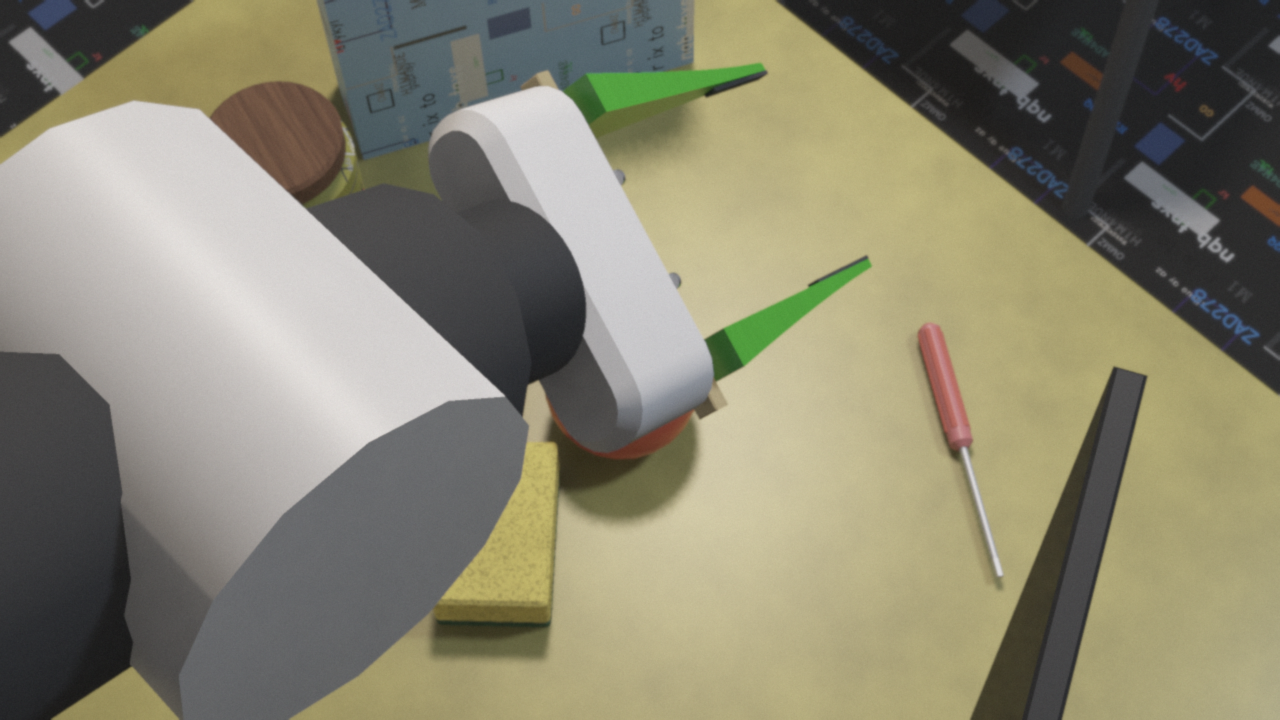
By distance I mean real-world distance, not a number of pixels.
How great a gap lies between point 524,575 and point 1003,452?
25.5 centimetres

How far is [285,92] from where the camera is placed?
941 millimetres

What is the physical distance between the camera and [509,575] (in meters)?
0.946

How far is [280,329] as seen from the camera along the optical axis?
420 millimetres

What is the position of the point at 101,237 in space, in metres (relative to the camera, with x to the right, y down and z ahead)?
(-0.117, -0.027, 0.430)

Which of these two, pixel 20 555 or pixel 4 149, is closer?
pixel 20 555

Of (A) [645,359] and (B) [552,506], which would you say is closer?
(A) [645,359]

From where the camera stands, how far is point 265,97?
939 mm

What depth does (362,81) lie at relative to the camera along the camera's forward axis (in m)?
1.038

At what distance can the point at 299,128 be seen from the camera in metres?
0.930

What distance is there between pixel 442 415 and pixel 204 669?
2.90 inches

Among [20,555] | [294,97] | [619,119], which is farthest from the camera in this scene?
[294,97]

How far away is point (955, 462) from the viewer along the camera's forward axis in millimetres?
1004

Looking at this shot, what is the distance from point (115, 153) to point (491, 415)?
0.103 meters

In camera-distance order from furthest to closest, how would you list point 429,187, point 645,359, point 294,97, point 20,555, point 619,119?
point 429,187
point 294,97
point 619,119
point 645,359
point 20,555

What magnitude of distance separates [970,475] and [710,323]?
160 millimetres

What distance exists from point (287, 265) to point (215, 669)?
8.9 centimetres

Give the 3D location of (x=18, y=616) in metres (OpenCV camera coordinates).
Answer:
(-0.126, 0.052, 0.399)

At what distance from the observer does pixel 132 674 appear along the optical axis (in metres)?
0.958

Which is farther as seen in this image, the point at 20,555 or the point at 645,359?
the point at 645,359

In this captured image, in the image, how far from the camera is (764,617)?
96.6cm

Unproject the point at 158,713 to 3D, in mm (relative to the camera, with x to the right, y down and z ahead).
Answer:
(-232, 170, 949)

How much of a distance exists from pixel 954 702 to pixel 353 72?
1.454 ft
